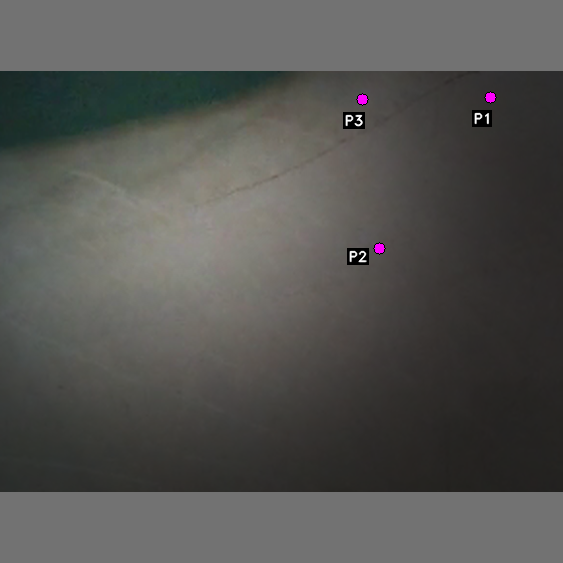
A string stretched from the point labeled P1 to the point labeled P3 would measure 0.03 m.
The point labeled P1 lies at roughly 0.15 m from the camera.
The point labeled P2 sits 0.15 m from the camera.
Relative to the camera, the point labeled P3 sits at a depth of 0.16 m.
